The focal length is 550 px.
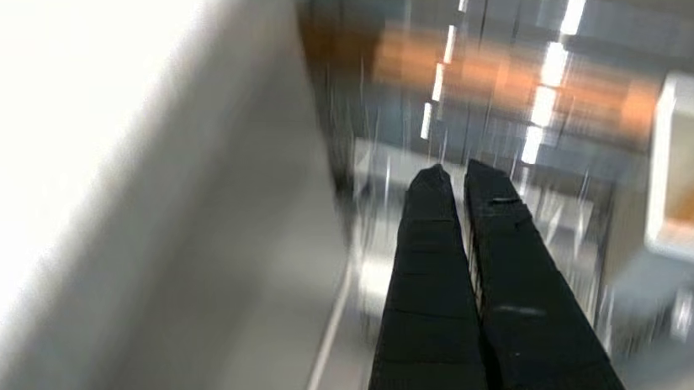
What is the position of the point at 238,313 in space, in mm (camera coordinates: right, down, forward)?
(-58, 64, 306)

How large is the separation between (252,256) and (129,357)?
106 mm

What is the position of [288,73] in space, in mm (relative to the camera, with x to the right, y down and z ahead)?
(-32, -68, 315)

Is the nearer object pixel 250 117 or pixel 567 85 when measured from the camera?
pixel 250 117

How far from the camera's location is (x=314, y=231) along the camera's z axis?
16.77 inches

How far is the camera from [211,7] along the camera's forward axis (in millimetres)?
169

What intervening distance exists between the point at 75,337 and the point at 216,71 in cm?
8.7

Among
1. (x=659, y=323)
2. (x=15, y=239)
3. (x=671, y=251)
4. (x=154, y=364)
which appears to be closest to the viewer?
(x=15, y=239)

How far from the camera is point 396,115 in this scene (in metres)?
0.56

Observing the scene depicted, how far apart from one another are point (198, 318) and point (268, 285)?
0.286ft

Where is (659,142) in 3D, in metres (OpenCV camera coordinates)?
(0.267, -0.045, 0.440)

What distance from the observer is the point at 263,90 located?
0.29 metres

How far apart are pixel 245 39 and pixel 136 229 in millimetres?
76

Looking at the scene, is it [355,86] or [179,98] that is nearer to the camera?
[179,98]

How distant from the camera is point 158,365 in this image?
0.23 m

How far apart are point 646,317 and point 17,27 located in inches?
25.22

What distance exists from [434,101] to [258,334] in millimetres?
302

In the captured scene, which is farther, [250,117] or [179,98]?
[250,117]

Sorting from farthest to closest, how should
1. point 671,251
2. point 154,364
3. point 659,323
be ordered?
point 659,323
point 671,251
point 154,364

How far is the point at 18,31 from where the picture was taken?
16.1 centimetres

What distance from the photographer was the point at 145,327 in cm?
21.6

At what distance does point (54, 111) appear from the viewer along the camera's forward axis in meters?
0.15

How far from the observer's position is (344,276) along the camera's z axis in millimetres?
572
